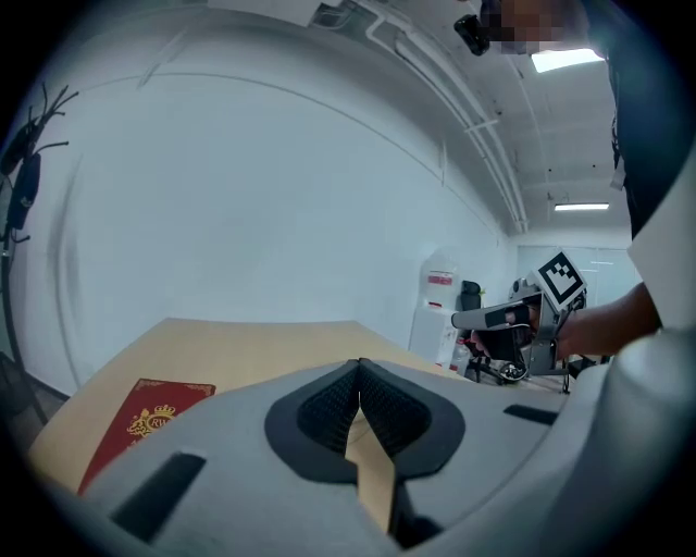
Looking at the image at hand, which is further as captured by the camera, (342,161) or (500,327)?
(342,161)

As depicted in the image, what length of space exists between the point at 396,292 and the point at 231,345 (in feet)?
3.415

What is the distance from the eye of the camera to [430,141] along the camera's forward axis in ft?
4.356

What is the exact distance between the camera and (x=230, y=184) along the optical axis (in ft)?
1.948

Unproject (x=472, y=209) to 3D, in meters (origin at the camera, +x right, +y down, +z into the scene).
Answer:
(1.634, -0.940, 1.832)

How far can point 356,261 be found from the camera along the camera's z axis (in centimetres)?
98.2

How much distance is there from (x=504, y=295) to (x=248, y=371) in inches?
189.90

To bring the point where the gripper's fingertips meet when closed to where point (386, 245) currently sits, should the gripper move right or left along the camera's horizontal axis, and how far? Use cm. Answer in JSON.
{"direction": "right", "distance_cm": 23.2}

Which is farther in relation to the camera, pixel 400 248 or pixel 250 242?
pixel 400 248

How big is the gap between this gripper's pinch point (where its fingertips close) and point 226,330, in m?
0.703

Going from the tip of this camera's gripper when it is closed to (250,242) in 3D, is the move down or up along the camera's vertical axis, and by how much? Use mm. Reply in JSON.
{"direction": "up", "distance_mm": 223}

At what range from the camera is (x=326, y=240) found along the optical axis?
874 mm

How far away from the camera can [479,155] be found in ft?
4.641

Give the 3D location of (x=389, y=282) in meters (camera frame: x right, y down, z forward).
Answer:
(0.270, 0.025, 1.141)

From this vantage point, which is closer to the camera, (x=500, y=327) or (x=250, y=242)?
(x=500, y=327)

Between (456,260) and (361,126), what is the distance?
4.061 feet

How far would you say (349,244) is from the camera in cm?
95.0

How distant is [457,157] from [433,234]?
1345mm

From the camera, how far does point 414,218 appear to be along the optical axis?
4.042 ft

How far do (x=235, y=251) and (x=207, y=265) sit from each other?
0.470 ft

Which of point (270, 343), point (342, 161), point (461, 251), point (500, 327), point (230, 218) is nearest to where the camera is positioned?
point (500, 327)

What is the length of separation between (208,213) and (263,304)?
0.492 m

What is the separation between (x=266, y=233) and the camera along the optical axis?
714 millimetres

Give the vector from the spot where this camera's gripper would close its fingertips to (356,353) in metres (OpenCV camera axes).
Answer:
(0.009, 0.219, 0.461)

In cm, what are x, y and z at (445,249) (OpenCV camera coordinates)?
(75.0, -23.4, 120.2)

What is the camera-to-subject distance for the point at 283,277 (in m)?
0.773

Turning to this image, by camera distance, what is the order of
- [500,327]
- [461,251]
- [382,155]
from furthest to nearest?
[461,251], [382,155], [500,327]
